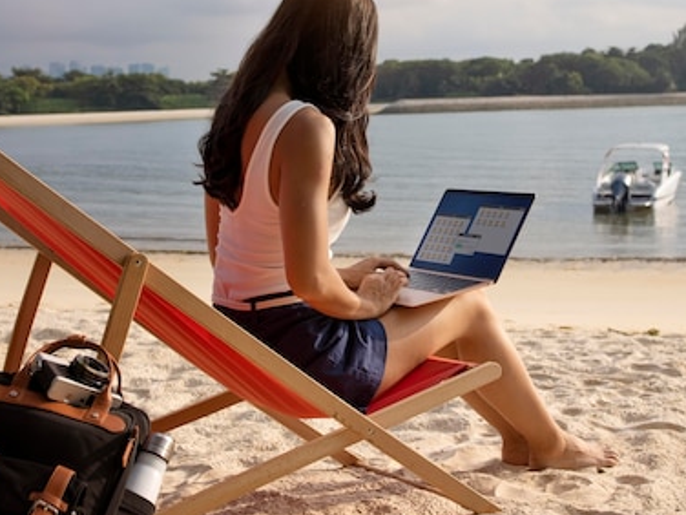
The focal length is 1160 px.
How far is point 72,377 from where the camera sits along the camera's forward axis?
214cm

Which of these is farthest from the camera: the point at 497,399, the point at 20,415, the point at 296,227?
the point at 497,399

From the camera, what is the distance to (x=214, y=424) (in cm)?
411

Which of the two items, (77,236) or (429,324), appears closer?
(77,236)

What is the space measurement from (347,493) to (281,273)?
0.83 metres

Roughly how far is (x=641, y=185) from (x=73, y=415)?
729 inches

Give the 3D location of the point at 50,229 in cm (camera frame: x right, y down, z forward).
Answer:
(-65, -6, 259)

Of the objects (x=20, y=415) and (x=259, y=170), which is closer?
(x=20, y=415)

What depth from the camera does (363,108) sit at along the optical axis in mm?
2740

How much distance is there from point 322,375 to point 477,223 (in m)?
0.62

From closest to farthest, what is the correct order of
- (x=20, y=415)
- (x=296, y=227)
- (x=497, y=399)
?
(x=20, y=415) < (x=296, y=227) < (x=497, y=399)

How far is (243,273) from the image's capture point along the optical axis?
110 inches

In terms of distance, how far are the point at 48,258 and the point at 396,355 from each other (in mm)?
883

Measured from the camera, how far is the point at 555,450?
11.0 feet

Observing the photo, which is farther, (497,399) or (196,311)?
(497,399)

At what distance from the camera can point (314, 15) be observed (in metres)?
2.63

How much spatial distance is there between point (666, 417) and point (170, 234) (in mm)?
13360

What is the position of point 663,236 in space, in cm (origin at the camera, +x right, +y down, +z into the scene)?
(457, -30, 1645)

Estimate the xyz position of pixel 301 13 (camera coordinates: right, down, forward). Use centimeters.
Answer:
(-9, -56, 264)

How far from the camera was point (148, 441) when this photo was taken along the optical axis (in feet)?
7.31

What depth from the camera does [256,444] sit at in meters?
3.86

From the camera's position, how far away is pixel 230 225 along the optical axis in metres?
2.78

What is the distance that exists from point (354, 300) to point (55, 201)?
2.64 feet
